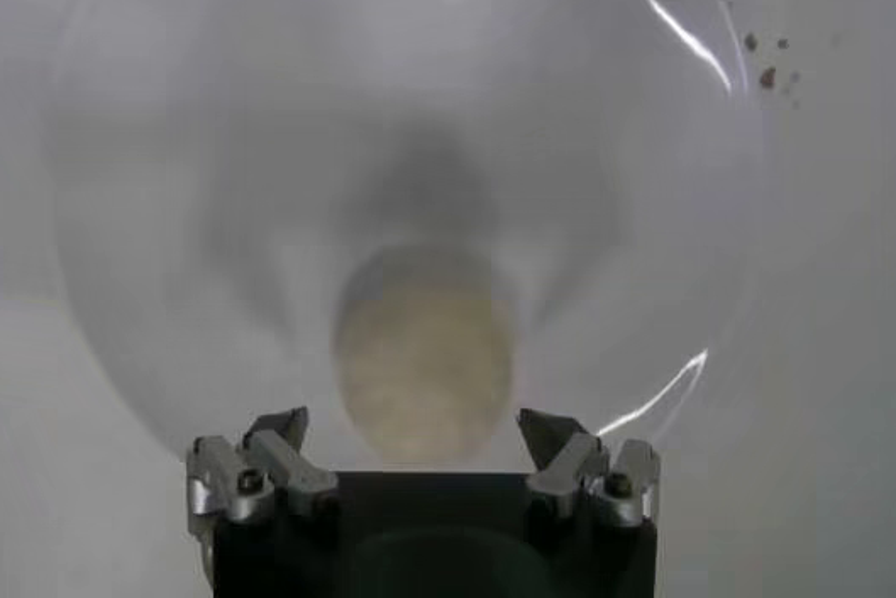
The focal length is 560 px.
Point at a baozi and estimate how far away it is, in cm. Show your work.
Location: (422, 354)
Edges: (334, 354), (512, 354)
Apparent size = 512 − 334 = 178 px
Actual size ≈ 8.8 cm
Distance from the camera = focal length × actual size ÷ apparent size = 560 × 8.8 ÷ 178 = 27.7 cm
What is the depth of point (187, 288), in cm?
25.1
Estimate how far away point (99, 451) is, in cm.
25.9
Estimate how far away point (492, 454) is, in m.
0.280
